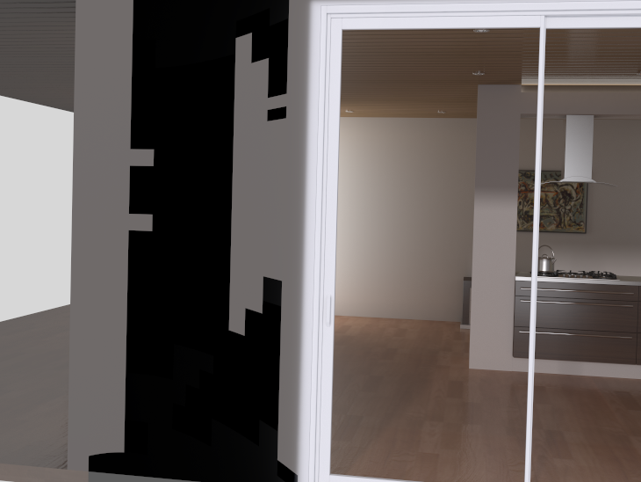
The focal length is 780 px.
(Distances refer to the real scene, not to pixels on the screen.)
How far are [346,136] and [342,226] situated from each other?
1.22m

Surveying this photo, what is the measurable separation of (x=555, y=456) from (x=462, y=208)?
5.69 m

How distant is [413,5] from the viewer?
158 inches

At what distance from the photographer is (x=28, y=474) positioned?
4.54 meters

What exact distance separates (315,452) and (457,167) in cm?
666

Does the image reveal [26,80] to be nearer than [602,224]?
Yes

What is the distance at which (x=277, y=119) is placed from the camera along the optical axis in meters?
4.17

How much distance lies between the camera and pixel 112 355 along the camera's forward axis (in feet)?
14.5

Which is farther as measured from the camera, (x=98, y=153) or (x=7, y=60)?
(x=7, y=60)

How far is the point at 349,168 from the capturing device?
1055cm

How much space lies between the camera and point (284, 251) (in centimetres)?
419

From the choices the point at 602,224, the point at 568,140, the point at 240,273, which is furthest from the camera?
the point at 602,224

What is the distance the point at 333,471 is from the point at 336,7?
2609mm

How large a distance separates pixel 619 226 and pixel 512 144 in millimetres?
3410

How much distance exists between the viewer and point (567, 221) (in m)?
10.0

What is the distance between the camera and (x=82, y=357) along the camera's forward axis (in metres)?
4.45

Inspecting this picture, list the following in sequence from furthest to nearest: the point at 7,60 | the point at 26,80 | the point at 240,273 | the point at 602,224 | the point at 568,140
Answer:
1. the point at 602,224
2. the point at 26,80
3. the point at 568,140
4. the point at 7,60
5. the point at 240,273

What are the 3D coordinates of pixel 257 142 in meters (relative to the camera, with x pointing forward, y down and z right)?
(4.20, -0.53, -0.34)

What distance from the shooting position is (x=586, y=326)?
7.16m

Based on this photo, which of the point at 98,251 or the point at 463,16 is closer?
the point at 463,16

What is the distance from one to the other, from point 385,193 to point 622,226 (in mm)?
3083

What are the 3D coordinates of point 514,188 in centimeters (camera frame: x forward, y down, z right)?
(730, -49, 183)

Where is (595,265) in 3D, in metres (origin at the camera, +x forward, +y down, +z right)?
(10.00, 0.31, 3.55)
